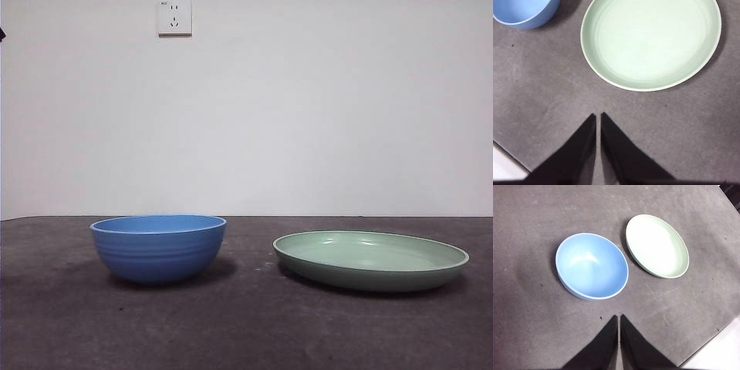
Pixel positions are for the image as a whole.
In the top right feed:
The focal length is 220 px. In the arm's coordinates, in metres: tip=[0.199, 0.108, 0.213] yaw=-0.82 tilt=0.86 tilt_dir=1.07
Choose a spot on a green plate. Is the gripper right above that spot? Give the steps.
Green plate: pixel (651, 29)
Spot straight below the gripper: (647, 148)
Error right in the image: about 0.023 m
Error up in the image: about 0.173 m
Image right, in the arm's axes = (cos(yaw), sin(yaw)) = (cos(-0.82), sin(-0.82)) = (0.682, -0.731)
Image up, in the arm's axes = (-sin(yaw), cos(yaw)) = (0.731, 0.682)
Move = error right * image right + error up * image up = 0.023 * (0.682, -0.731) + 0.173 * (0.731, 0.682) = (0.142, 0.101) m
Goal = tip + move = (0.199, 0.108) + (0.142, 0.101) = (0.341, 0.209) m
Length of the move = sqrt(0.142^2 + 0.101^2) = 0.174 m
Lined up (within 0.02 m)? 0.174 >= 0.02, so no
